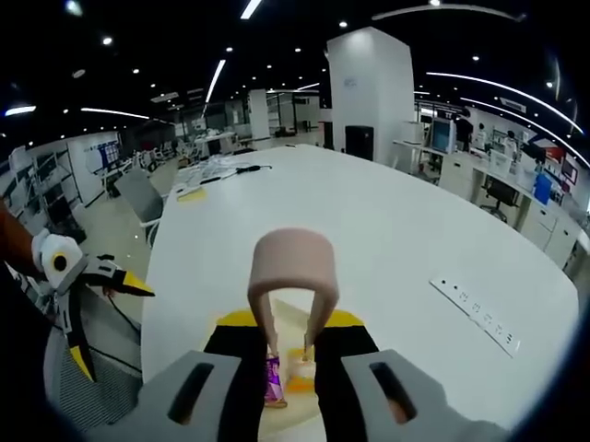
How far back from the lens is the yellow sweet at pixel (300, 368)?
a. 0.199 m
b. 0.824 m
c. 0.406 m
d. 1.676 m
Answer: a.
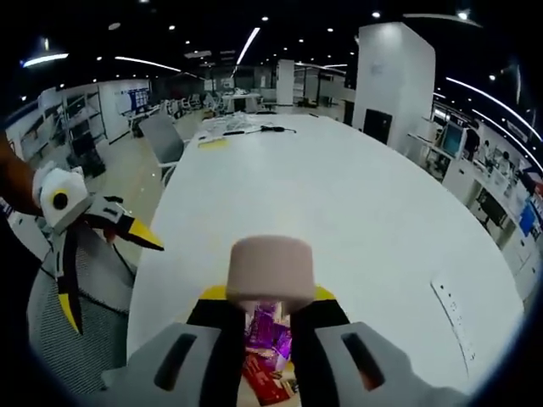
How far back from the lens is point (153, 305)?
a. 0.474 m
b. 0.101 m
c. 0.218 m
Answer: c.
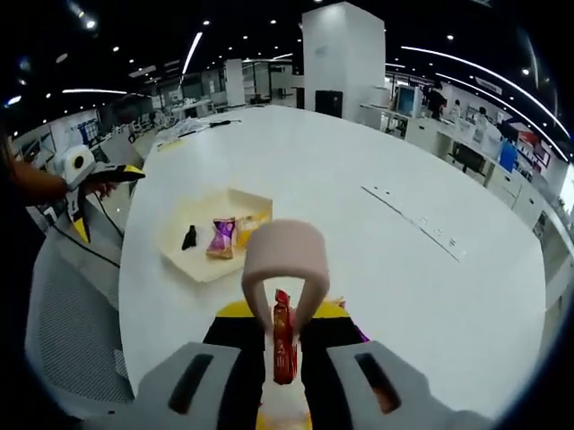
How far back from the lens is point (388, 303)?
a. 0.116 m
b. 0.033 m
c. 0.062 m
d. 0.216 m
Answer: d.
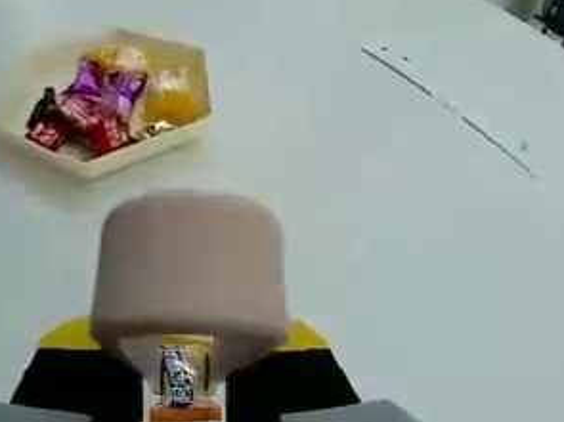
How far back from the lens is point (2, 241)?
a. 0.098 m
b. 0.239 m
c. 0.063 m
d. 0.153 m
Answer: b.
